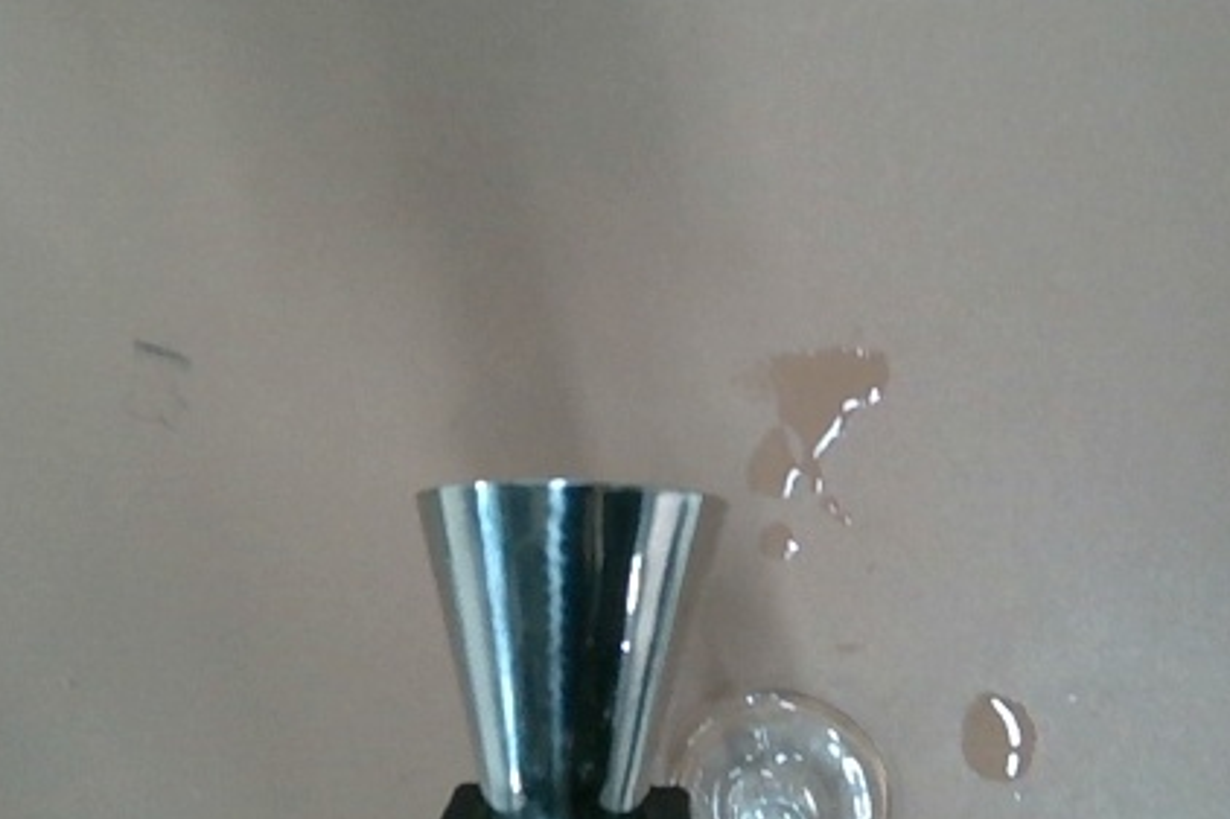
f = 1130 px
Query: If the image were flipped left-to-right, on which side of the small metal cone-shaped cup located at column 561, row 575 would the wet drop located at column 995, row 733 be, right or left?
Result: Left
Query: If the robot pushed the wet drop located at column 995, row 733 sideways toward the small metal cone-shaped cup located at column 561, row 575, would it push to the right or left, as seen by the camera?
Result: Left
